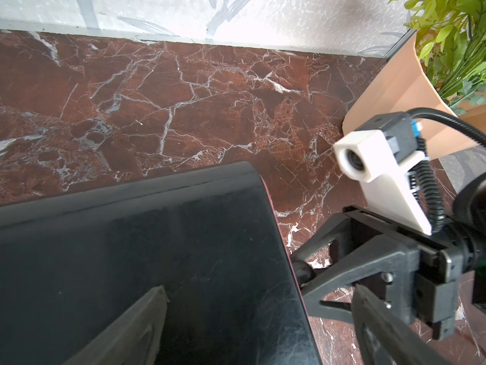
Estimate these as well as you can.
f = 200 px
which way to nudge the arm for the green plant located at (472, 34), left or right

right

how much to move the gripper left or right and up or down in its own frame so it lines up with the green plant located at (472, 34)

29.0 centimetres to the right, 12.9 centimetres up

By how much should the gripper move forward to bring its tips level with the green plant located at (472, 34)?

around 26.5 centimetres

